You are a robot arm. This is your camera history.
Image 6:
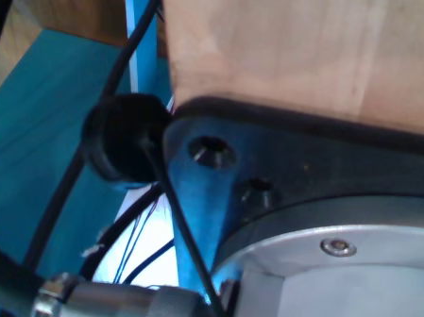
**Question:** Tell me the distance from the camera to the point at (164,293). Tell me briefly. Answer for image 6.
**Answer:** It's roughly 0.159 metres from the lens.

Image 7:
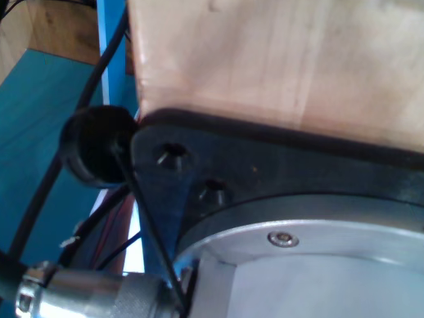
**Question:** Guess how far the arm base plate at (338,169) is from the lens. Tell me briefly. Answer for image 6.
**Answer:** 0.133 metres, roughly.

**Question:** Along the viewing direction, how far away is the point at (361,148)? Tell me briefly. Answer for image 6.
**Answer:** Depth: 0.126 metres.

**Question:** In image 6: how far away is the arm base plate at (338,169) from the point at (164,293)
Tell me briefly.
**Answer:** ~0.061 metres

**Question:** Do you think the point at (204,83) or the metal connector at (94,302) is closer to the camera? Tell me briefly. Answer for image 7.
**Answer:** The point at (204,83) sits closer.

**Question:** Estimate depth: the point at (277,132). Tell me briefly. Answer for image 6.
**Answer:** It's 0.130 metres away.

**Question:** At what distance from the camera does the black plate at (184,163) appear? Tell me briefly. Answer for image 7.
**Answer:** 0.143 metres.

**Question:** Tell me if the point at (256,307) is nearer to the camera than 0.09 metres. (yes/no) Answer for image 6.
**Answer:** No.

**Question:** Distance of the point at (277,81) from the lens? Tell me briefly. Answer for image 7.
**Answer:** The point at (277,81) sits about 0.119 metres away.

